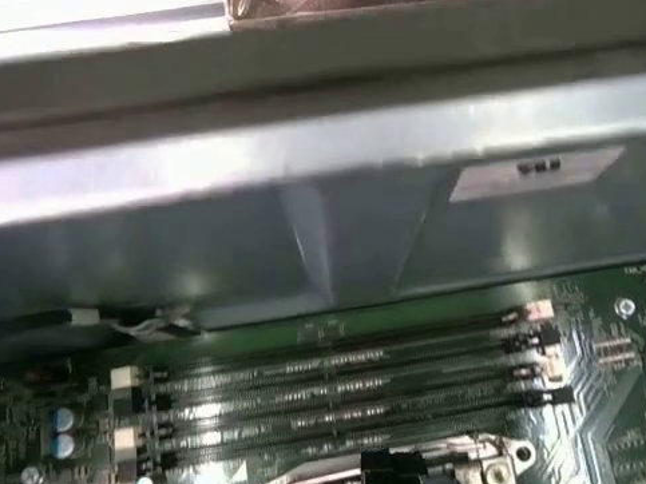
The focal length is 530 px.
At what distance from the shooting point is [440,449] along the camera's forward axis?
18.6 centimetres

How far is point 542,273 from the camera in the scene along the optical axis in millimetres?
196

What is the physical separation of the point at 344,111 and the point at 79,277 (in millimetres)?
102

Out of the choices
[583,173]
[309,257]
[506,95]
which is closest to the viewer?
[506,95]

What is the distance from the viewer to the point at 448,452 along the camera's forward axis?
0.609ft

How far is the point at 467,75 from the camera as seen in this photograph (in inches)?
2.40

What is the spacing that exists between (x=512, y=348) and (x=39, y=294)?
0.515ft

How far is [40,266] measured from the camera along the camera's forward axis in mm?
125

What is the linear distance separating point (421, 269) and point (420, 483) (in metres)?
0.06

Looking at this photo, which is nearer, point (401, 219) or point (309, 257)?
point (401, 219)

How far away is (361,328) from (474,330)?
43 mm

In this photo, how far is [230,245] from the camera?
0.13m

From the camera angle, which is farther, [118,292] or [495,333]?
[495,333]

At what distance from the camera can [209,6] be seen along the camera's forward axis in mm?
272

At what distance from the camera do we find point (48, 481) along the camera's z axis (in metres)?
0.19

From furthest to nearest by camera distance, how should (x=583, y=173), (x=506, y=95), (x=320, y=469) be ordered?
(x=320, y=469)
(x=583, y=173)
(x=506, y=95)

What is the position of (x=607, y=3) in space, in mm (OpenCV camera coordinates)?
(34, -28, 62)

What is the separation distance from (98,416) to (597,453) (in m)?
0.19

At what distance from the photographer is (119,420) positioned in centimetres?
18.2

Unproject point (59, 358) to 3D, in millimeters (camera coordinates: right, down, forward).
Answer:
(-99, 44, 203)

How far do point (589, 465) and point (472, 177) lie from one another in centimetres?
14.7

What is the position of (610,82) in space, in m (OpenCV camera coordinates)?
(0.033, -0.019, 0.060)

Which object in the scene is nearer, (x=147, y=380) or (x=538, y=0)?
(x=538, y=0)
